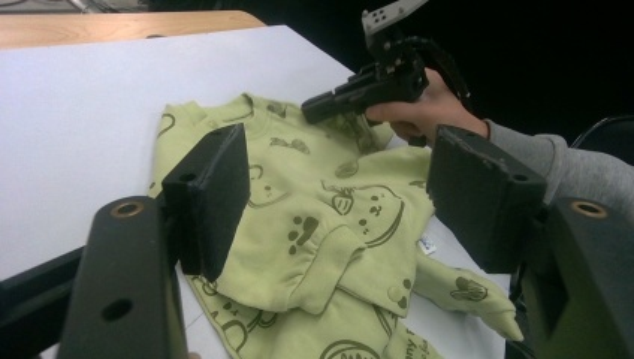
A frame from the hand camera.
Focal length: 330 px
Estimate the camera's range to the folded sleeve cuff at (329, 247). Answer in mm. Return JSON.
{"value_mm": 219}

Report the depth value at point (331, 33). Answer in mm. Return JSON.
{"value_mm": 1347}

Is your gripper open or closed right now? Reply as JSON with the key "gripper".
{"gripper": "open"}

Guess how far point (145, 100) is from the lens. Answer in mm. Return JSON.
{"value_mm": 316}

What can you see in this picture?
Between my black gripper jaws, light green clothing with dark animal and paw prints lies on a white surface, while a person's hand holds a black device against it.

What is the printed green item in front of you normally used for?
It is clothing, normally worn to cover the body and keep it warm.

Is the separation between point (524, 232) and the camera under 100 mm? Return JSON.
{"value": true}

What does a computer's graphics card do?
It processes and produces the images that are shown on the screen.

